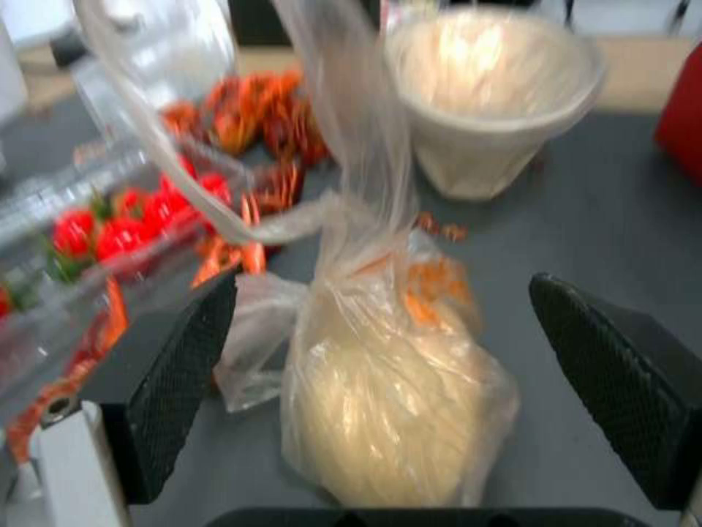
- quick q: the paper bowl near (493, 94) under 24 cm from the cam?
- No.
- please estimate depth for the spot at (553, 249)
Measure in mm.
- Close to 222 mm.
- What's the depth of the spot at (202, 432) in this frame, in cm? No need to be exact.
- Around 16 cm.
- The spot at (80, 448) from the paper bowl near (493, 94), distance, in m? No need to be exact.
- ~0.34 m
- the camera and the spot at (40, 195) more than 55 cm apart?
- No.
